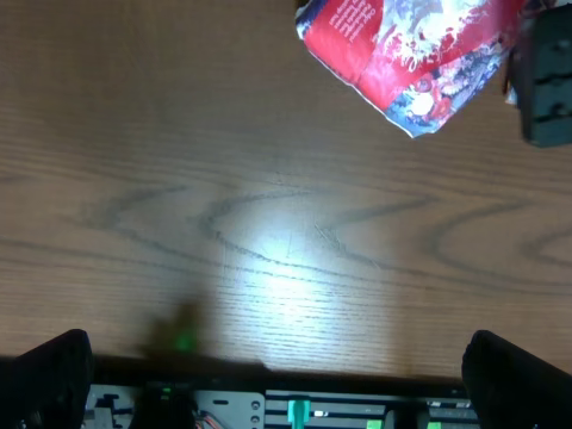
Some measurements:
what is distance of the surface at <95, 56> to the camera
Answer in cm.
approximately 30.3 centimeters
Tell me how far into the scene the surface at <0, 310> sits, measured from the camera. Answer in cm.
approximately 38.1 centimeters
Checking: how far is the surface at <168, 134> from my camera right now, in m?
approximately 0.325 meters
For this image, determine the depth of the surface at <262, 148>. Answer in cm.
approximately 33.0 centimeters
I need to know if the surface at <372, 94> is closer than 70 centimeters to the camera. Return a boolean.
true
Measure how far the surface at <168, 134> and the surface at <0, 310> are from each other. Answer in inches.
approximately 10.2 inches
